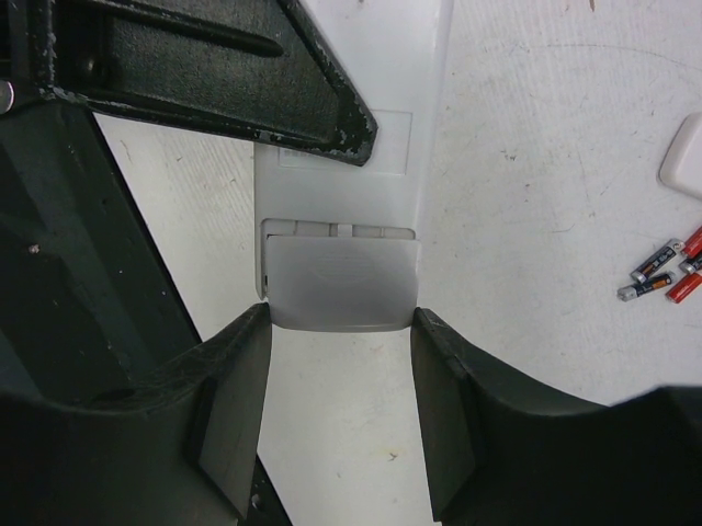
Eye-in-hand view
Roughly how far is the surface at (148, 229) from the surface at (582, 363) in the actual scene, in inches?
14.2 inches
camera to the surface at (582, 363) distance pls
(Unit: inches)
14.1 inches
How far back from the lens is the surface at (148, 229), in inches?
12.4 inches
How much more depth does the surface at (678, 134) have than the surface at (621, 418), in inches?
10.7 inches
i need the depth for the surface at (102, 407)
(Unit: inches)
2.5 inches
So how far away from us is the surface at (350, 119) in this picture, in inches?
4.5 inches
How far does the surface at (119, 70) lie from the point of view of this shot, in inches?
4.4 inches
